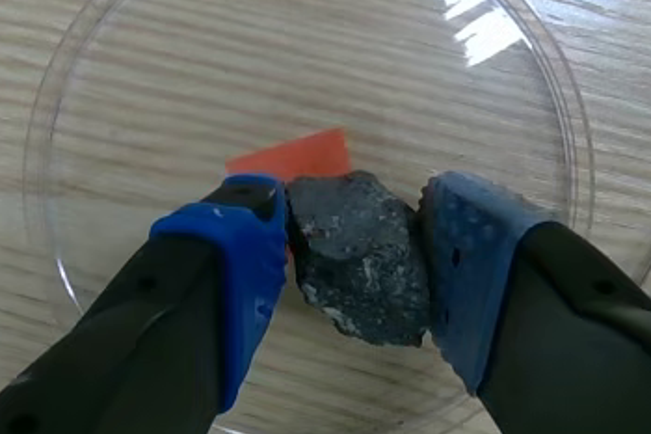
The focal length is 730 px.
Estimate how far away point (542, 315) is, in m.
0.106
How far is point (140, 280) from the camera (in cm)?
10.3
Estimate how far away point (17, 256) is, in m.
0.136
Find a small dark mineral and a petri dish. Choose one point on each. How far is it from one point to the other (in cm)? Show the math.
Small dark mineral: pixel (352, 231), depth ≈ 13.6 cm
Petri dish: pixel (274, 23), depth ≈ 13.2 cm
Gap in the image plane ≈ 4.0 cm
Depth gap = 13.6 - 13.2 = 0.4 cm
Total distance = √(gap in the image plane² + depth gap²) = √(4.0² + 0.4²) = 4.0 cm
